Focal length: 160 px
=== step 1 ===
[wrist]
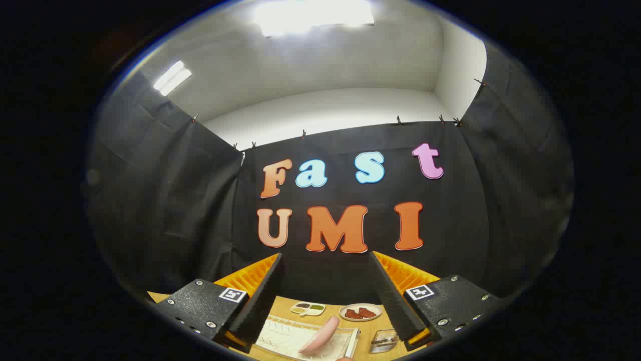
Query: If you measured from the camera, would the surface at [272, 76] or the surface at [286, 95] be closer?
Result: The surface at [272, 76] is closer to the camera.
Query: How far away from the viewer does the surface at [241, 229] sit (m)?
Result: Close to 1.09 meters.
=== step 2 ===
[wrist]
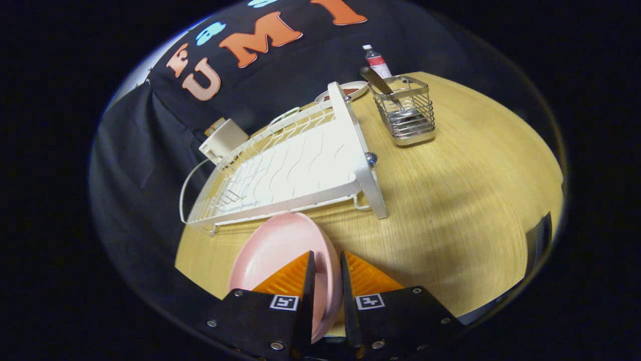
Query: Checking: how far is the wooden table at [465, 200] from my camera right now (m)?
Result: Depth: 0.12 meters.
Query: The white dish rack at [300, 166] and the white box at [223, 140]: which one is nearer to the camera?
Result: The white dish rack is the nearer one.
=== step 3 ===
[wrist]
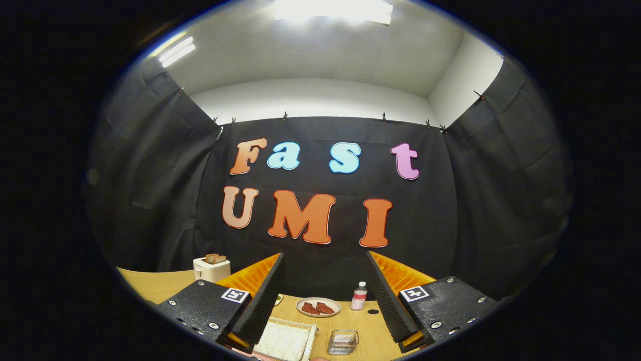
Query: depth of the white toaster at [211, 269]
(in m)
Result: I'd estimate 0.50 meters.
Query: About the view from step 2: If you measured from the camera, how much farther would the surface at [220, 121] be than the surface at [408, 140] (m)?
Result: Close to 0.37 meters.
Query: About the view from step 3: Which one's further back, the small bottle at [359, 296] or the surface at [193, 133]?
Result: The surface at [193, 133] is further away.
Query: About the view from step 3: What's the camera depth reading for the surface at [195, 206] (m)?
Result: Around 0.93 meters.
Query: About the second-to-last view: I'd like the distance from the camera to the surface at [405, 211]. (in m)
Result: About 0.15 meters from the camera.
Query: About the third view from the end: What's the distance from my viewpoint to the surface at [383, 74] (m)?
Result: It's 1.58 meters away.
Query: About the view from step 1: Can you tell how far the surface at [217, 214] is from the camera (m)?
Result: I'd estimate 1.03 meters.
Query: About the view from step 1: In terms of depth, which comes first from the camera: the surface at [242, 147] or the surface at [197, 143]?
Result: The surface at [197, 143] is nearer.
